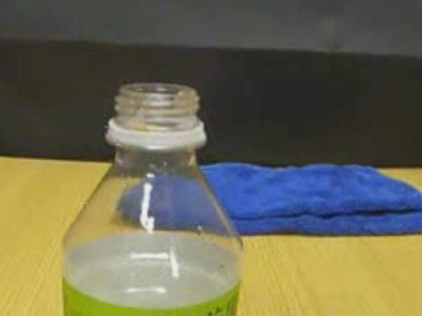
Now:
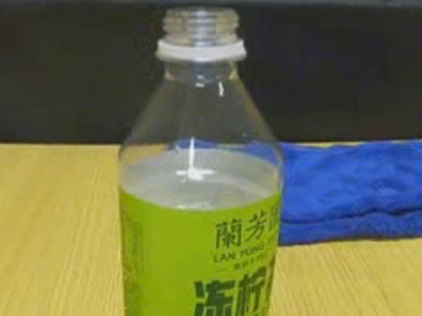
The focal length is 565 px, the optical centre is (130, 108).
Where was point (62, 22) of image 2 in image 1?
[66, 57]
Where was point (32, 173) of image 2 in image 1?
[33, 178]
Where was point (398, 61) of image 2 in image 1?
[345, 97]
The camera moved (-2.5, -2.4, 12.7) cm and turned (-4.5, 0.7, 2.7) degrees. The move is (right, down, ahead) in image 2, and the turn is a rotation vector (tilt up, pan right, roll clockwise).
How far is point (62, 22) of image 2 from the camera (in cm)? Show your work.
Same point in image 1: (66, 57)
Lens distortion: too large to triangulate
Depth ≈ 61.1 cm
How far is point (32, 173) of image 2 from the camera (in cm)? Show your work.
Same point in image 1: (33, 178)
Lens distortion: too large to triangulate
Depth ≈ 56.6 cm
